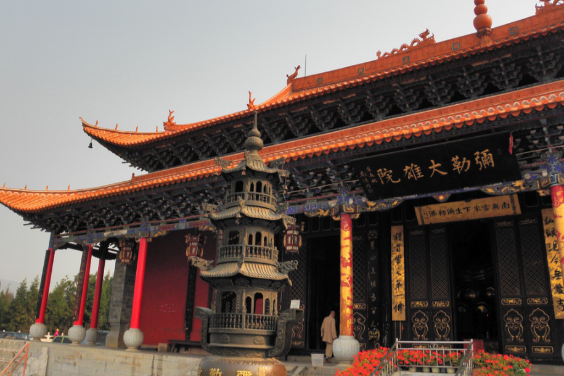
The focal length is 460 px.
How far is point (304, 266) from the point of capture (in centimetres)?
1160

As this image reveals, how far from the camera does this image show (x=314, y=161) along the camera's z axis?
927 centimetres

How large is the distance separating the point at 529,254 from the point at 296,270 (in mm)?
5268

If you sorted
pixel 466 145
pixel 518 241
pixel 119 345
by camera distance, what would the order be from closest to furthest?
1. pixel 466 145
2. pixel 518 241
3. pixel 119 345

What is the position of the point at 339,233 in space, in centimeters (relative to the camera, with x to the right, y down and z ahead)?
(144, 114, 1152)

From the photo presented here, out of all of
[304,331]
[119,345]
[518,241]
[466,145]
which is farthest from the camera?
[119,345]

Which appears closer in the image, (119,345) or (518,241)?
(518,241)

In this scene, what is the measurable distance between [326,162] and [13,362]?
432 inches

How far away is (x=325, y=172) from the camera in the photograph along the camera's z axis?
388 inches

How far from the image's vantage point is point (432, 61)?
10266mm

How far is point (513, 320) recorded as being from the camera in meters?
9.03

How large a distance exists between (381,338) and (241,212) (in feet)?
18.4

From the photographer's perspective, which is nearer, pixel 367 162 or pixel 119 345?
pixel 367 162

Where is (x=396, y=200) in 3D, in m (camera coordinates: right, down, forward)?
(2.27, 0.24, 9.14)

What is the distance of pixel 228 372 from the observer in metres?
5.55

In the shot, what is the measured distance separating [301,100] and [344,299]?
5.36 metres

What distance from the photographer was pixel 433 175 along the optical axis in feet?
27.9

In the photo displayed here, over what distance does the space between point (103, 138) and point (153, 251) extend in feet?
14.7

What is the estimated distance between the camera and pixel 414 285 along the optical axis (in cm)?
1020

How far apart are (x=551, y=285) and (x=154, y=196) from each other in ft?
29.7

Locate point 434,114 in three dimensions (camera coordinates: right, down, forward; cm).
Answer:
(359, -173, 1077)

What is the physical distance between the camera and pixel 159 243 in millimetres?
14922

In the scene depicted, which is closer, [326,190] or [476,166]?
[476,166]
